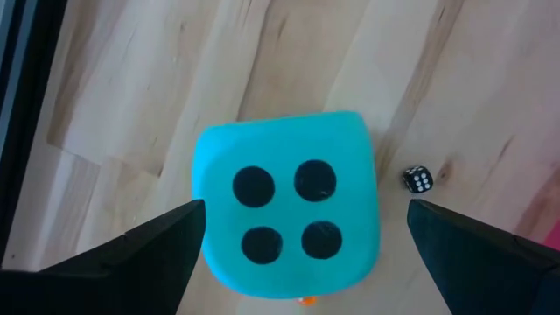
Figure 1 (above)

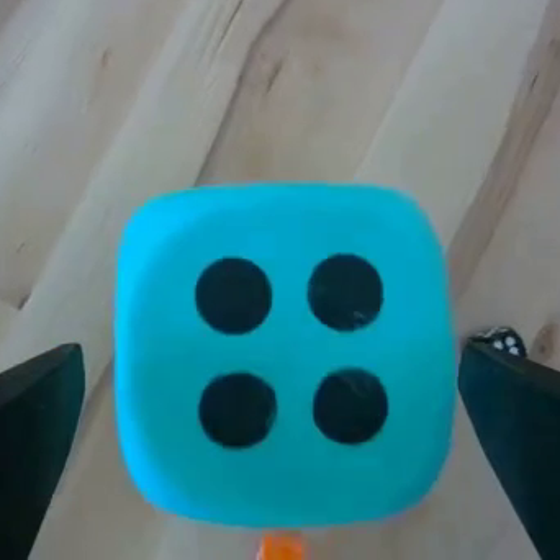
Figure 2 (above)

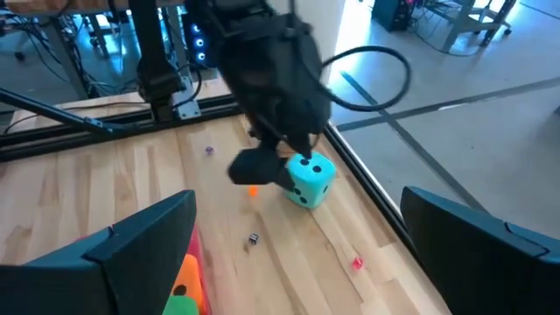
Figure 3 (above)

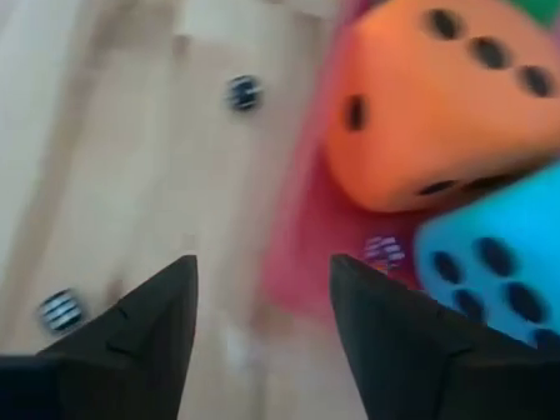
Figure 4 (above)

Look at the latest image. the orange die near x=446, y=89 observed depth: 15.1 centimeters
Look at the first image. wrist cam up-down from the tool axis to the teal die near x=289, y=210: down by 0.4 centimeters
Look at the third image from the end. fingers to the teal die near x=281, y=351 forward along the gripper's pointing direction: 0.9 centimeters
